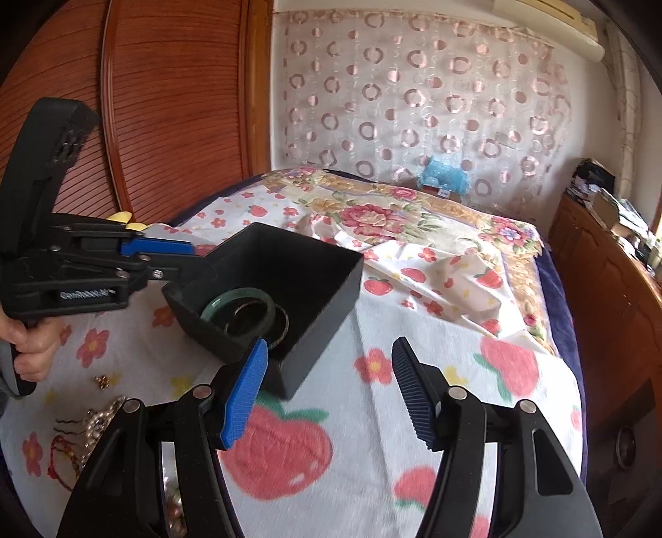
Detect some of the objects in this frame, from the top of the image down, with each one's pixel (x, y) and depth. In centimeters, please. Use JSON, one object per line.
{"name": "blue plastic package", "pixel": [437, 174], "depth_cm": 164.4}
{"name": "green jade bangle", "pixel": [260, 329], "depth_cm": 19.6}
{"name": "floral quilt", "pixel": [344, 456], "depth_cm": 14.0}

